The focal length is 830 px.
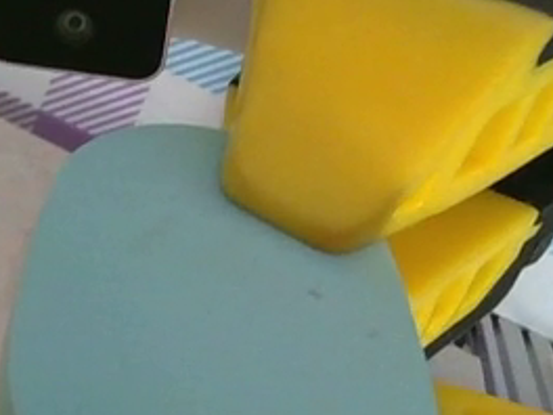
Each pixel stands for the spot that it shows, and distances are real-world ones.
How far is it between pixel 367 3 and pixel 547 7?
0.84 inches

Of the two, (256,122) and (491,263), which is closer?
(256,122)

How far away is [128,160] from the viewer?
9.0 cm

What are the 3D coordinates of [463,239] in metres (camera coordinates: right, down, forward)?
(0.028, 0.005, 0.132)

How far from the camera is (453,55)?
9.3cm

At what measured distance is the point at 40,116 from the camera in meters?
0.759

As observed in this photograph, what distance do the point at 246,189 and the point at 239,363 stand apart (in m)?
0.022

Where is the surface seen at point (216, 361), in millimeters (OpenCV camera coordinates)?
(-5, 13, 73)

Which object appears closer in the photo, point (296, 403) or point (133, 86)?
point (296, 403)

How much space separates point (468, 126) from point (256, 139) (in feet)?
0.076

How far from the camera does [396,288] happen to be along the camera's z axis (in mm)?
88

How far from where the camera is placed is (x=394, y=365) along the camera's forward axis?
0.262 ft

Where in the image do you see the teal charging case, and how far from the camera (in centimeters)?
(218,405), 7.0 centimeters

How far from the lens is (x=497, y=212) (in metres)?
0.140

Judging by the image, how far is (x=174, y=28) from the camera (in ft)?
0.616

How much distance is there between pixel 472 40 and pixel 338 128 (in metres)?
0.018

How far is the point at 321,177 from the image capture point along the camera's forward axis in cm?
8.9

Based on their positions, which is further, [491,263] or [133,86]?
[133,86]
